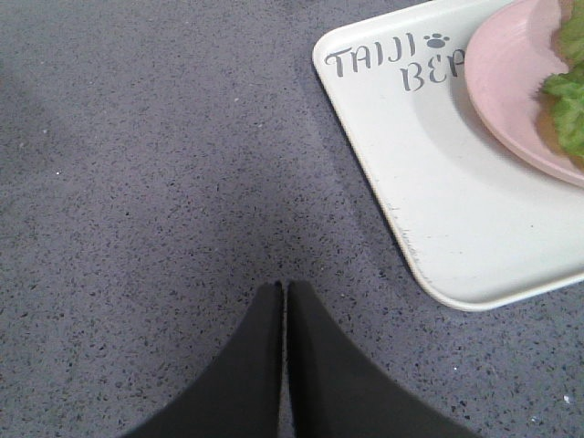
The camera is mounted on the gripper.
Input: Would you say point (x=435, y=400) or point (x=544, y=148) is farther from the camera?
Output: Point (x=544, y=148) is the farther one.
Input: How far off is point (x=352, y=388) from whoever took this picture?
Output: 7.1 cm from the camera.
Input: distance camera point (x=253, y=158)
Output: I'd estimate 34.4 cm.
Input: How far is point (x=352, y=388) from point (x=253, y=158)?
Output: 28.2 cm or so.
